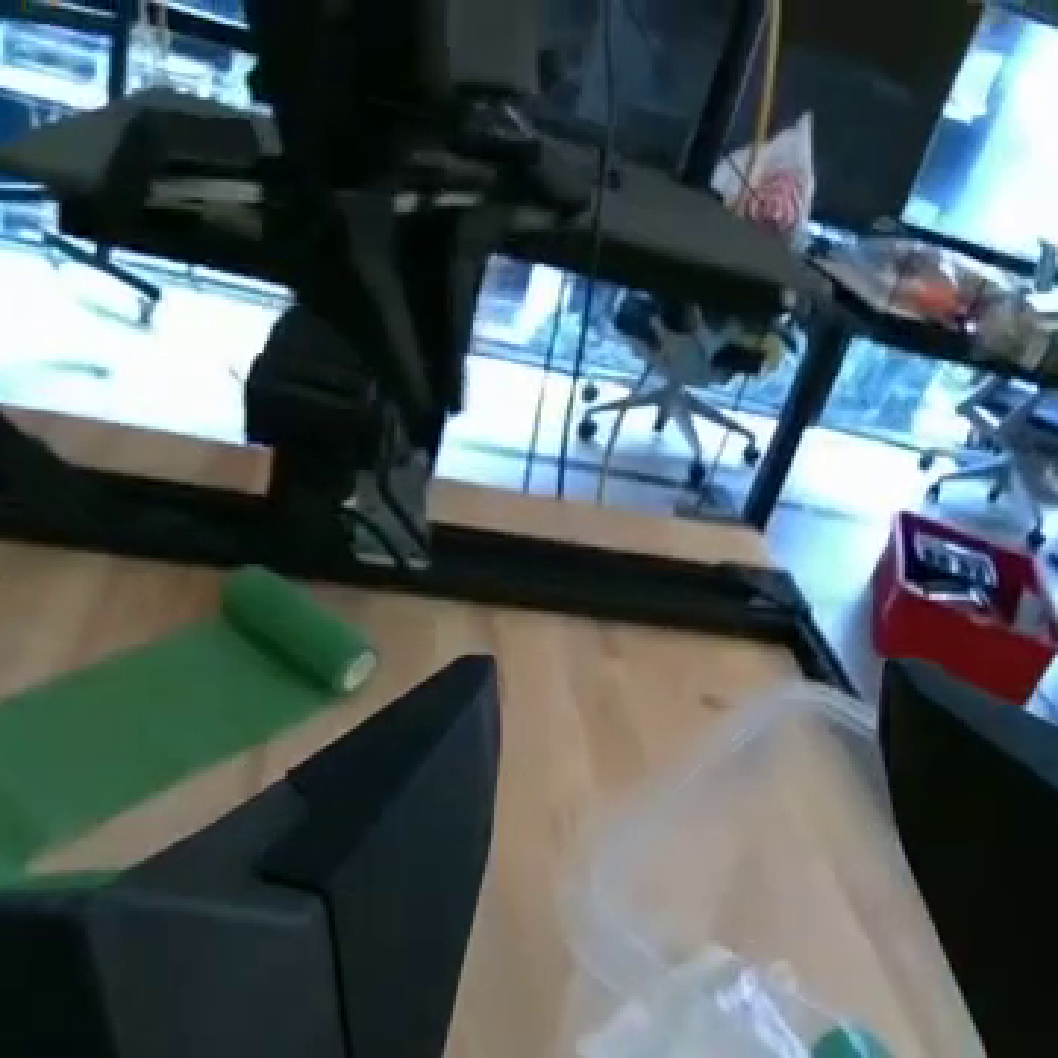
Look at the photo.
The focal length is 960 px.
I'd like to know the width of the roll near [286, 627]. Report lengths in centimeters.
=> That'd be about 4.0 centimeters.
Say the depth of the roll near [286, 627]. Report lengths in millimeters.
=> About 554 millimeters.
